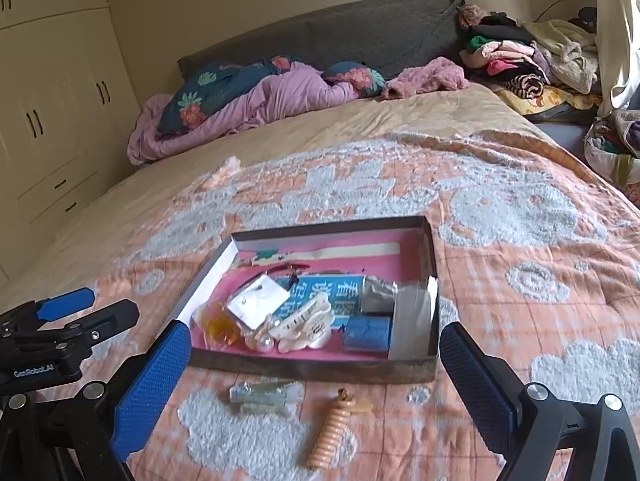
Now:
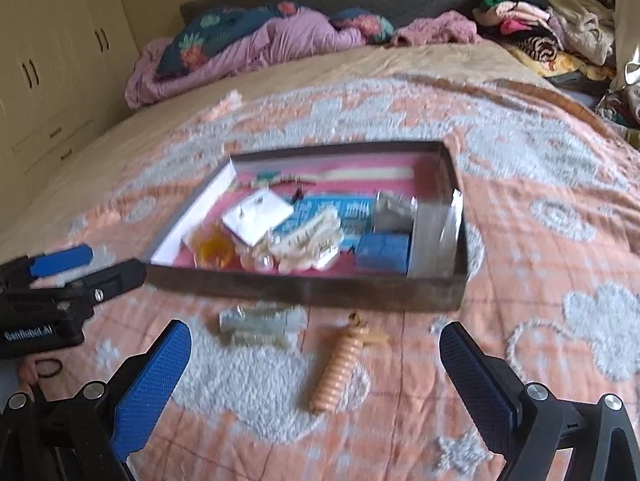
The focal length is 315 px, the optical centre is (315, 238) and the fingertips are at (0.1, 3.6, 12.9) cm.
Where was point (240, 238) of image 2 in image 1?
[244, 323]
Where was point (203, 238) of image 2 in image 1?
[211, 317]
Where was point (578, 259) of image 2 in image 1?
[549, 322]
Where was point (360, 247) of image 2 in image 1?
[348, 330]
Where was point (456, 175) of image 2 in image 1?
[436, 253]
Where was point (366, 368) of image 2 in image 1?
[353, 433]
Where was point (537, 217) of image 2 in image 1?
[512, 285]
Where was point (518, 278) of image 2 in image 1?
[489, 348]
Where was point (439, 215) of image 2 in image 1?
[417, 298]
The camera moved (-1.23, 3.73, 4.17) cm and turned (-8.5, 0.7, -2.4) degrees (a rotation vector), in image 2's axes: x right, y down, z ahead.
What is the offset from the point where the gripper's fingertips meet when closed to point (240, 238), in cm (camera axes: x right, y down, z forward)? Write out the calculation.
Same point in image 1: (244, 323)
Lens distortion: too large to triangulate
Estimated depth ≈ 27.3 cm
Right of the camera = (x − centre x) × depth ÷ focal length = (240 − 315) × 27.3 ÷ 315 = -6.5 cm
Down from the camera = (y − centre y) × depth ÷ focal length = (238 − 238) × 27.3 ÷ 315 = 0.0 cm
From the fingertips = (right, down, depth) − fingertips = (-6.5, 0.0, 27.3) − (0.1, 3.6, 12.9) = (-6.6, -3.6, 14.4) cm
Between the fingers? no
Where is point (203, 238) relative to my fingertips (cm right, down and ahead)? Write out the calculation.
Same point in image 1: (211, 317)
Lens distortion: too large to triangulate
Estimated depth ≈ 32.7 cm
Right of the camera ≈ -12.1 cm
Down from the camera ≈ 0.0 cm
From the fingertips = (right, down, depth) − fingertips = (-12.1, 0.0, 32.7) − (0.1, 3.6, 12.9) = (-12.2, -3.6, 19.8) cm
Between the fingers? no
